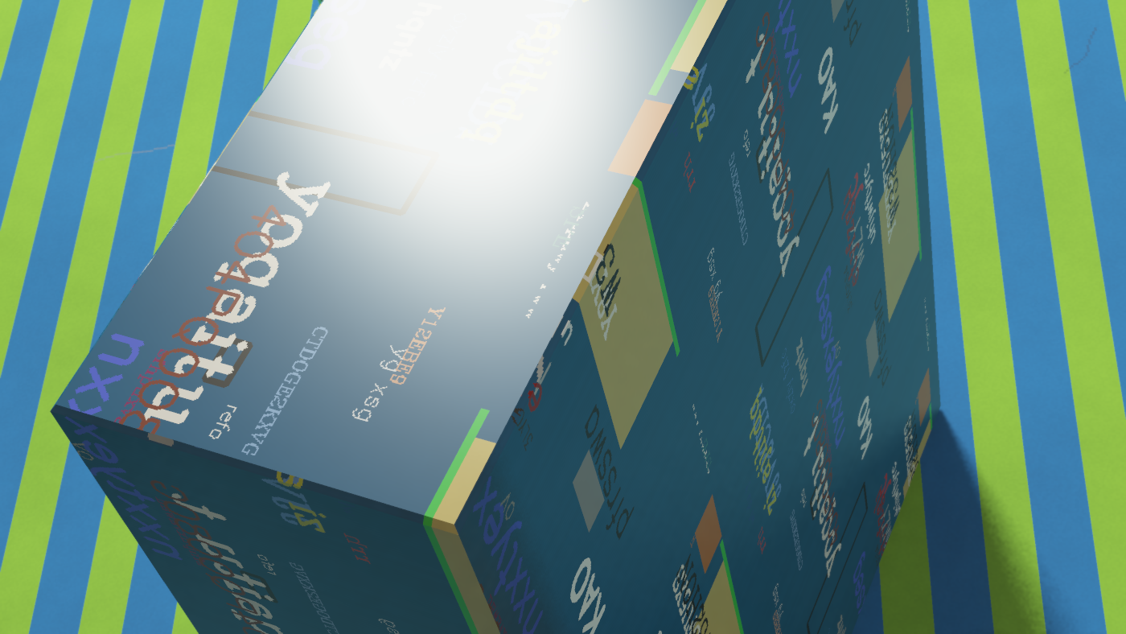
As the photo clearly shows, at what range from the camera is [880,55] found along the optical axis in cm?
35.8

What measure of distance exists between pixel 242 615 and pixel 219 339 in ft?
0.167

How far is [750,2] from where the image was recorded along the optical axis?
0.947 feet

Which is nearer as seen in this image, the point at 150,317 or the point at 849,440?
the point at 150,317

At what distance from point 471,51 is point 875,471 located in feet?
0.587

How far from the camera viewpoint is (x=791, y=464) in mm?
366

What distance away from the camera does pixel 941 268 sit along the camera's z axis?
50.1cm

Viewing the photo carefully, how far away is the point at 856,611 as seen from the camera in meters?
0.444

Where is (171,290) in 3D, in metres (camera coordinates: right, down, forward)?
(-0.052, -0.003, 0.268)

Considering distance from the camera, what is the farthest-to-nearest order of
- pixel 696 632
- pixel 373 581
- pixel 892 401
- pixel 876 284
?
pixel 892 401
pixel 876 284
pixel 696 632
pixel 373 581

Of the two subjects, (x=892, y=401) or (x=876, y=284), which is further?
(x=892, y=401)

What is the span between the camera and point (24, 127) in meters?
0.590

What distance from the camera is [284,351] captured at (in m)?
0.258

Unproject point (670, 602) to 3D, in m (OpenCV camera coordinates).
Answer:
(0.017, 0.045, 0.319)

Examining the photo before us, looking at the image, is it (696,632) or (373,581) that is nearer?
(373,581)

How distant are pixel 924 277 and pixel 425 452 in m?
0.208

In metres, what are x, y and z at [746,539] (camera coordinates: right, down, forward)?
(0.032, 0.038, 0.351)

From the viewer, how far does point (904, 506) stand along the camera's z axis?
462mm

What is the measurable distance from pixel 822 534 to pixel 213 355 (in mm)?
173

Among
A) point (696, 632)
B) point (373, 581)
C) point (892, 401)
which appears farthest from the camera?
point (892, 401)

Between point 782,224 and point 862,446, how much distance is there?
0.099 meters

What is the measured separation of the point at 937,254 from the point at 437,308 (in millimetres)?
269

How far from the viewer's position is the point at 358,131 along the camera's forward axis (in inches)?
10.99
